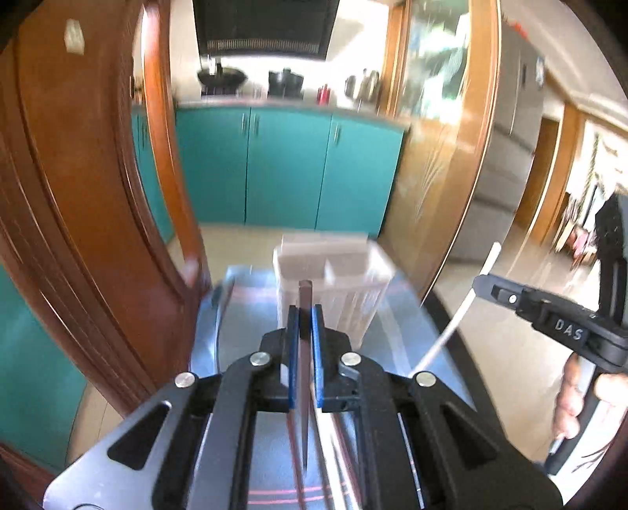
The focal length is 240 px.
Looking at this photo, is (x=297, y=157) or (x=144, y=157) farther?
(x=297, y=157)

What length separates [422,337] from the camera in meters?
0.390

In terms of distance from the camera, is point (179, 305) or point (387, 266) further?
point (387, 266)

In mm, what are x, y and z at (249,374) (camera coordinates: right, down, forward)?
(-18, 40, 70)

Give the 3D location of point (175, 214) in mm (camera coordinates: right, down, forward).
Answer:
(-196, -59, 328)

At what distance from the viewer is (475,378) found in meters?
0.740

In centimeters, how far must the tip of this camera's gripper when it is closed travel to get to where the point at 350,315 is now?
22.2

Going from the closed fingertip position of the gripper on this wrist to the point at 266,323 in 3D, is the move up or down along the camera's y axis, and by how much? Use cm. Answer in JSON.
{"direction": "down", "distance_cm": 8.6}

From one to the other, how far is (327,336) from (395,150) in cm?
138.7

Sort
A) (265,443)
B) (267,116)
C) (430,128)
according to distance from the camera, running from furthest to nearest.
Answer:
1. (267,116)
2. (430,128)
3. (265,443)

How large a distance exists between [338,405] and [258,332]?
332 millimetres

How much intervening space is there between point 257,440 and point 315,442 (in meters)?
0.076

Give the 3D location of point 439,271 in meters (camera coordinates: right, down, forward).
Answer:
(0.574, 0.080, 0.906)

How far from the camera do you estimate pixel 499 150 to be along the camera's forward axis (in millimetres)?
1042

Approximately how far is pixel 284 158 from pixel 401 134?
678 millimetres

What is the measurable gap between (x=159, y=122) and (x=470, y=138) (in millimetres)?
969

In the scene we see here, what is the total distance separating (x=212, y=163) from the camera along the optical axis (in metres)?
1.202

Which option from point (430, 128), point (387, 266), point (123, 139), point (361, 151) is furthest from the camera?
point (361, 151)

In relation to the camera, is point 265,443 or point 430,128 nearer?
point 265,443

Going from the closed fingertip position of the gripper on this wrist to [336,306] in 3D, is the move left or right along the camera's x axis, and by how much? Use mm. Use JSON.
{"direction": "right", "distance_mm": 43}

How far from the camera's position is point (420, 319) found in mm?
427

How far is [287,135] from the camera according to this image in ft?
3.788

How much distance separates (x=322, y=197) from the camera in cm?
137.2

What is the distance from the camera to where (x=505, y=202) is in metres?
1.247

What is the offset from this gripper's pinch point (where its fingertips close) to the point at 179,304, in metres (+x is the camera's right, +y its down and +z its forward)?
(-0.148, 0.026, 0.123)

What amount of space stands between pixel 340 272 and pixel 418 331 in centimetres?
20.5

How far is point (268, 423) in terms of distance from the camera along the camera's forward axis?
0.256 metres
